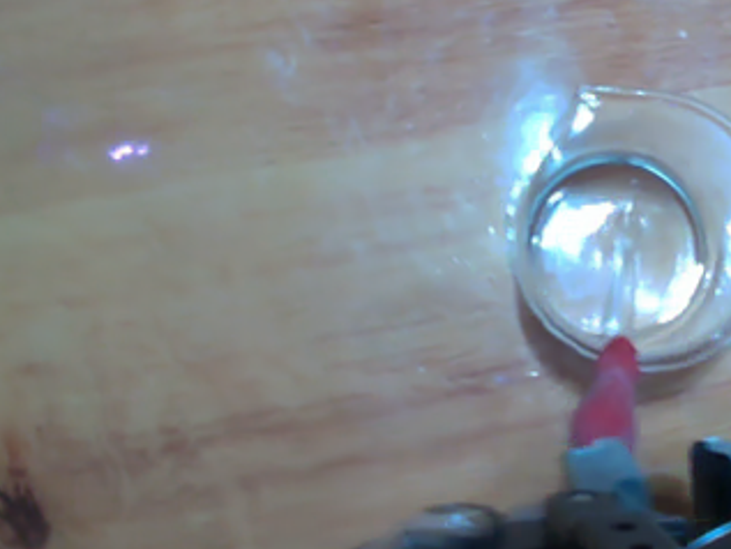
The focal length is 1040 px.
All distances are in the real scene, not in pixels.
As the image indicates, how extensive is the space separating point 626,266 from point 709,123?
5.7cm

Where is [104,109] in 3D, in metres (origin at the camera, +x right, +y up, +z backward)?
(-0.091, 0.058, -0.377)

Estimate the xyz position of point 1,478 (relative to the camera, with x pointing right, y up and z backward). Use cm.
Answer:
(-12.3, -6.9, -37.6)

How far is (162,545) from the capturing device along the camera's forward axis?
14.42 inches

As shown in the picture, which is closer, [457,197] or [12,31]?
[457,197]

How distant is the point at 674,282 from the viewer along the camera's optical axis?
33.7 centimetres

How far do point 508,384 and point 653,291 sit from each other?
2.27 inches

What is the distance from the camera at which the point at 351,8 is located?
365 millimetres

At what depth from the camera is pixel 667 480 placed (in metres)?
0.339

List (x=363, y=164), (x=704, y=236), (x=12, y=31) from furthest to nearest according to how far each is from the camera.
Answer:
(x=12, y=31), (x=363, y=164), (x=704, y=236)

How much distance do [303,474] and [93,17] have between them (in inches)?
6.94

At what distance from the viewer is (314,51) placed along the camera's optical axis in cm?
36.6

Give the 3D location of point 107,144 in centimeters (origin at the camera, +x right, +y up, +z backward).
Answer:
(-9.0, 4.6, -37.7)

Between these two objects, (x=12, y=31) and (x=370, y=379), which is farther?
(x=12, y=31)

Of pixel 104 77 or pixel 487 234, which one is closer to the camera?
pixel 487 234

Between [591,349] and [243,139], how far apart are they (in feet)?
0.460

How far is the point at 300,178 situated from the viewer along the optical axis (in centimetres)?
36.4

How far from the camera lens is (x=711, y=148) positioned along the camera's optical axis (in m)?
0.341

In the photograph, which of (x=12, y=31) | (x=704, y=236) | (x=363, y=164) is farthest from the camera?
(x=12, y=31)

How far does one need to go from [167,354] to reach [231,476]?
0.155 feet

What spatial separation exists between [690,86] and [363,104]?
0.113 meters

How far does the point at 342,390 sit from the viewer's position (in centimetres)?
35.8

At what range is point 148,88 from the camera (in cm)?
37.5
